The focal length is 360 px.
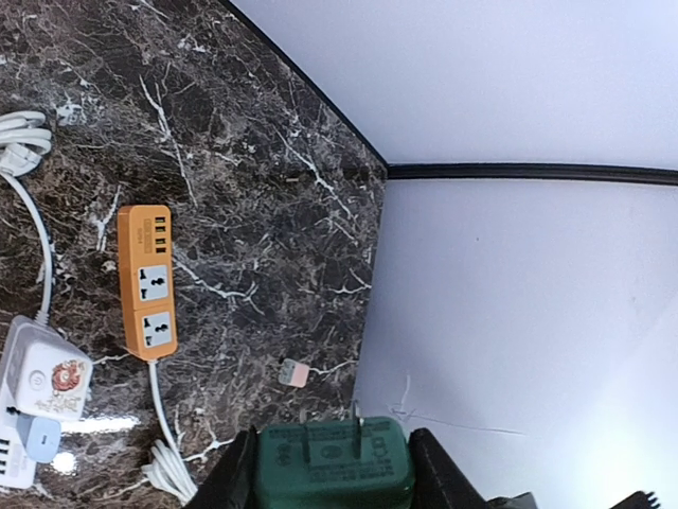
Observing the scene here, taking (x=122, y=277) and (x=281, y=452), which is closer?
(x=281, y=452)

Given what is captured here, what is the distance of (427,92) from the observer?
0.603 meters

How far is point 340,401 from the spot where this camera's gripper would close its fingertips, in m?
0.716

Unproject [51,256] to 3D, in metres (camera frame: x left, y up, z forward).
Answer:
(0.257, 0.000, 0.267)

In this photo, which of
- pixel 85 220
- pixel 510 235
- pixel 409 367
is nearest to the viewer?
pixel 85 220

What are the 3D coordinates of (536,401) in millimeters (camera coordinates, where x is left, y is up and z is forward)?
(-449, -317, 661)

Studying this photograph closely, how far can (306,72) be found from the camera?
596 mm

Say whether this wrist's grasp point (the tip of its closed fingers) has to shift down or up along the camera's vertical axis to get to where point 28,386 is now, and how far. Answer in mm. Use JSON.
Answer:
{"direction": "down", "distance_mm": 37}

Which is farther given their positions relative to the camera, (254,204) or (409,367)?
(409,367)

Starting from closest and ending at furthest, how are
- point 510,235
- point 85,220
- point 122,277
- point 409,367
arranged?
point 85,220 < point 122,277 < point 510,235 < point 409,367

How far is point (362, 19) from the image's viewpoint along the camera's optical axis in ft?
1.478

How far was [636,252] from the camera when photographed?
61.0cm

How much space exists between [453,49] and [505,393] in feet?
2.267

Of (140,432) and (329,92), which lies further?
(329,92)

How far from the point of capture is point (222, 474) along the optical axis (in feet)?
0.222

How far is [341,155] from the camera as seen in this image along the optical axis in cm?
69.6

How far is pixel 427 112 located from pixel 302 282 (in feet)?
1.347

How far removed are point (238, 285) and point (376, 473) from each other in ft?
1.419

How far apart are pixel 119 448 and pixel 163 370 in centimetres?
11.0

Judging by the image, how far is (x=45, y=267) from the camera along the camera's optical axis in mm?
261

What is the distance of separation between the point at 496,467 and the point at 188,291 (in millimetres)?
737

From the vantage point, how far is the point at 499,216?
2.646 feet

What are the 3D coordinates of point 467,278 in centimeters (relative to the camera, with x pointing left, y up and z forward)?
(-32.4, -5.3, 81.4)

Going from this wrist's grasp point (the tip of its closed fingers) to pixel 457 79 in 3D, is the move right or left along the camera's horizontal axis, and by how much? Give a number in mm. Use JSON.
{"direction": "right", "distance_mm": 214}

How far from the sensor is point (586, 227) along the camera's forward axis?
0.686 m

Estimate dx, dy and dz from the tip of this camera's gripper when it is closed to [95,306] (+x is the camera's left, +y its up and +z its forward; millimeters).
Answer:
(238, 3, 218)

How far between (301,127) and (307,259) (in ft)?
0.732
